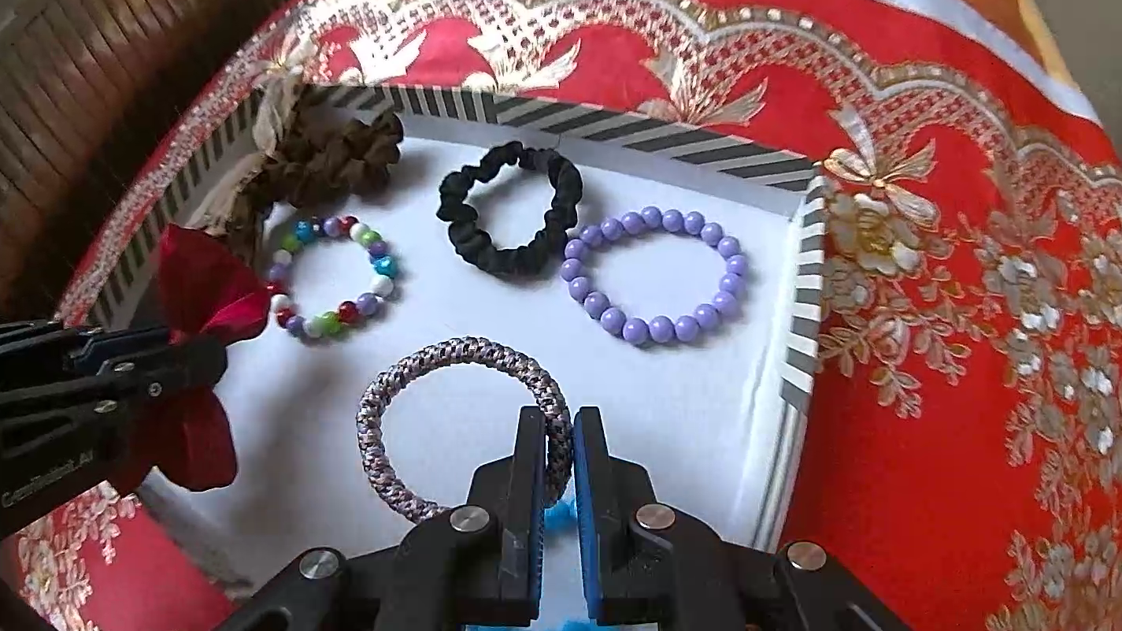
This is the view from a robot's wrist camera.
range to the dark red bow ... 0.160 m
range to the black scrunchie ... 0.194 m
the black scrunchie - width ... 0.061 m
